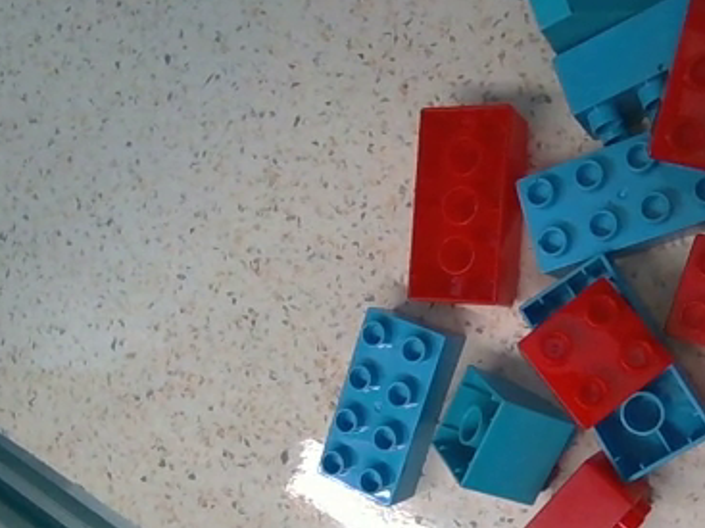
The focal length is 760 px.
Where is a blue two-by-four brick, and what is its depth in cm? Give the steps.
Position in the image: (390, 404)
Edge pixels: (361, 490), (416, 322)
Size in the image = sqrt((416 - 361)^2 + (490 - 322)^2) = 177 px
Real size: about 6.1 cm
Distance = focal length * real size / size in the image = 760 * 6.1 / 177 = 26.2 cm
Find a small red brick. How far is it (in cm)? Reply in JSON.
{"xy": [609, 513], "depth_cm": 22.0}
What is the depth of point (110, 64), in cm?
32.8
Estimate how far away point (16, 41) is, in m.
0.35
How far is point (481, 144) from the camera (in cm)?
24.2
